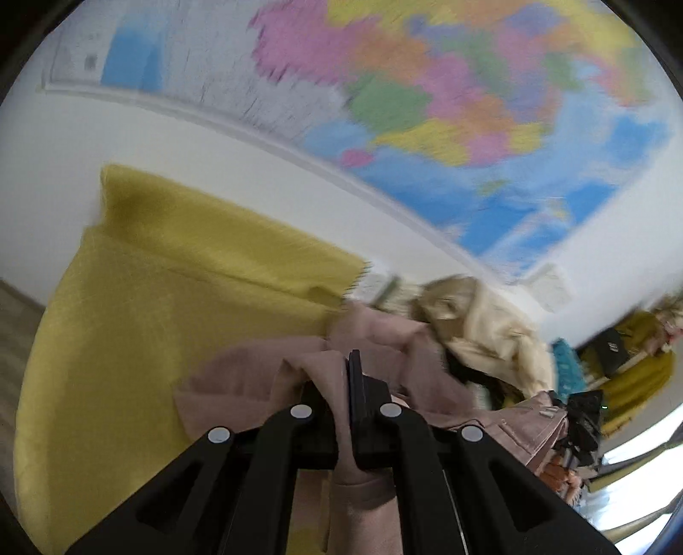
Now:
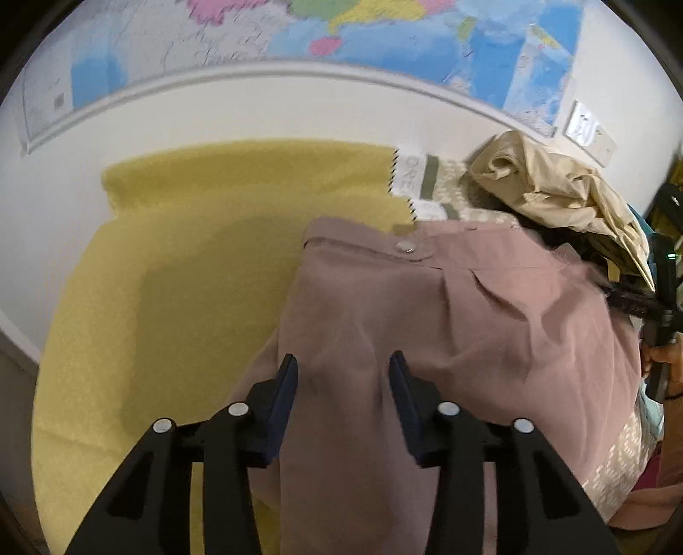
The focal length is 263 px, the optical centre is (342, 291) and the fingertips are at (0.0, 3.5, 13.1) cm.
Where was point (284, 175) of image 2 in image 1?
[263, 254]
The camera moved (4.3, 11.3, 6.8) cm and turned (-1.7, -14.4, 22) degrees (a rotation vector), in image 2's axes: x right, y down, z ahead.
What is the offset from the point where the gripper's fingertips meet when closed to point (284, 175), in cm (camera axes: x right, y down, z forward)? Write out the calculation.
Same point in image 1: (263, 254)
Lens distortion: too large to triangulate
Depth by eye: about 30.7 cm
Right of the camera: about -7.5 cm
Down from the camera: about -14.8 cm
Offset = (right, down, depth) - fingertips = (-7.5, -14.8, 30.7) - (0.0, 3.5, 13.1) = (-7.5, -18.3, 17.6) cm
Between the fingers? no
